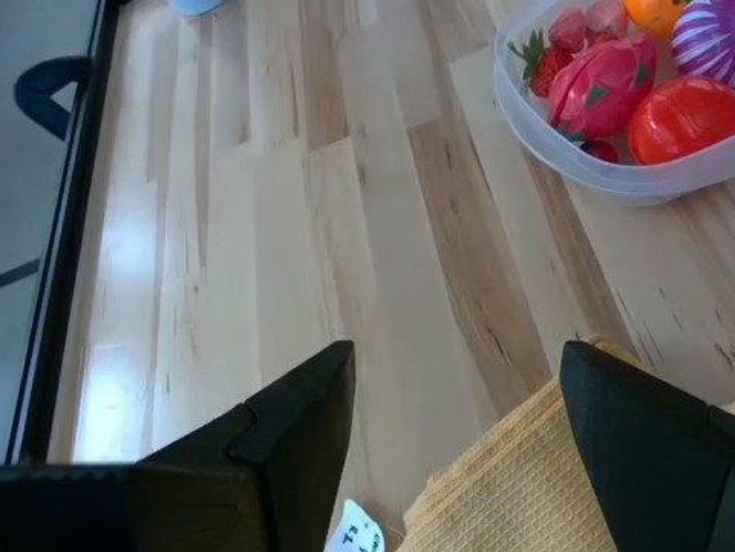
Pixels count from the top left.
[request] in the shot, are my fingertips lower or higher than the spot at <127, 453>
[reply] Higher.
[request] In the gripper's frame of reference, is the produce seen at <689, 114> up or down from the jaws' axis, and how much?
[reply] Up: 5.0 cm.
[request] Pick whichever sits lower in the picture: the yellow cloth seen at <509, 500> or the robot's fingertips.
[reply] The yellow cloth seen at <509, 500>.
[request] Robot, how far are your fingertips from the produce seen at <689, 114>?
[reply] 22.1 cm.
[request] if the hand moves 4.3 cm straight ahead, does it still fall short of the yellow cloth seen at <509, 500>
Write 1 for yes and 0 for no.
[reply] 1
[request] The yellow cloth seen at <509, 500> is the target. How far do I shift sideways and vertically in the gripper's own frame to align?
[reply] Right: 2.7 cm; down: 10.7 cm.
